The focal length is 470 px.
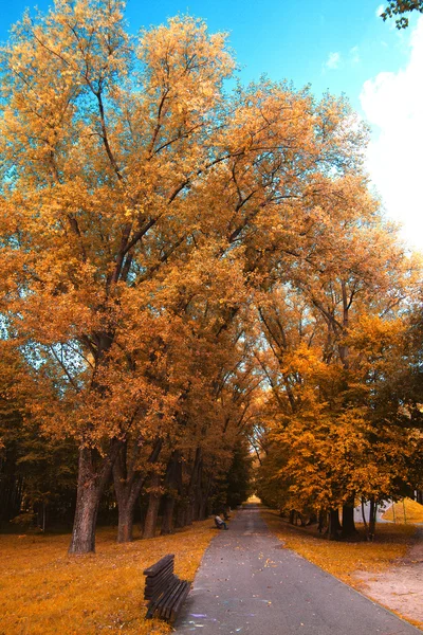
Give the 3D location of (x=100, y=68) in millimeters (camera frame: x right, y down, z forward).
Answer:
(-3660, -8248, 15430)

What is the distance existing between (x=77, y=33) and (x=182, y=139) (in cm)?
481

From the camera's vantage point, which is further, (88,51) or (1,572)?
(88,51)

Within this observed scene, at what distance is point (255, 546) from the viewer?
16.5 meters

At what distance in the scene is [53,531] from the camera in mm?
35750

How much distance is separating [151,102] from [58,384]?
10.6 meters

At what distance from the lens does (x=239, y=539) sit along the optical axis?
19.4 meters

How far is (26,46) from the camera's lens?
608 inches

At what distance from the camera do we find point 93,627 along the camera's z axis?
6.28 metres

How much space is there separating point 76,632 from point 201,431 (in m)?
21.4

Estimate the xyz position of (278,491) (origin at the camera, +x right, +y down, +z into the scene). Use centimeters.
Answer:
(385, 998, 2673)

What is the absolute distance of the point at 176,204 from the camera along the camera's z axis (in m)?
16.9

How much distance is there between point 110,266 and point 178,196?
4.57 meters

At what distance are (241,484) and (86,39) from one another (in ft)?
165

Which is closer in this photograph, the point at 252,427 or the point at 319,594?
the point at 319,594

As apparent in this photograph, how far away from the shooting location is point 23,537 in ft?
98.4

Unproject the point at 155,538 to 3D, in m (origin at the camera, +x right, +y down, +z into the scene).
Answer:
(-2.64, 10.48, 22.14)

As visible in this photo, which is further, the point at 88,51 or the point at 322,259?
the point at 322,259

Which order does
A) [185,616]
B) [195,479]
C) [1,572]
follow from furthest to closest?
[195,479]
[1,572]
[185,616]

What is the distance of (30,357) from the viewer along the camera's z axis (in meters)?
16.7

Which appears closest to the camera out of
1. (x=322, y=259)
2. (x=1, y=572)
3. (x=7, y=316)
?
(x=1, y=572)

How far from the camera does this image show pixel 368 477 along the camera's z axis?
711 inches

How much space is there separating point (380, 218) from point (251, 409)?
29.3m
